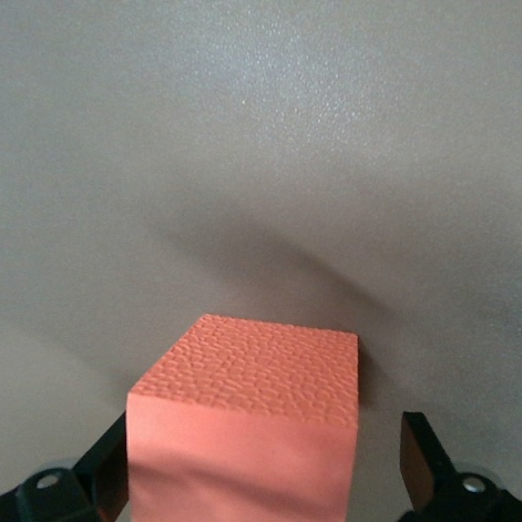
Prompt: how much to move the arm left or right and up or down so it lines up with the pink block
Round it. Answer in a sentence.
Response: For the TCP to aim directly at the pink block, the required in-plane correction is 0cm left and 3cm up.

